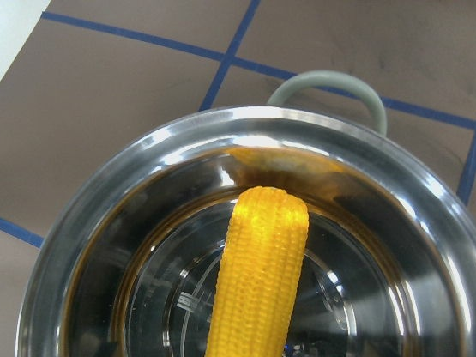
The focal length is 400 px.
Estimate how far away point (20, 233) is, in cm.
37.5
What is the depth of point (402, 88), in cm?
35.8
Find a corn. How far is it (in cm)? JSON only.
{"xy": [260, 270], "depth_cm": 23.6}
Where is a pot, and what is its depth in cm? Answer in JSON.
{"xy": [124, 274], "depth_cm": 27.1}
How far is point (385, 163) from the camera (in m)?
0.209
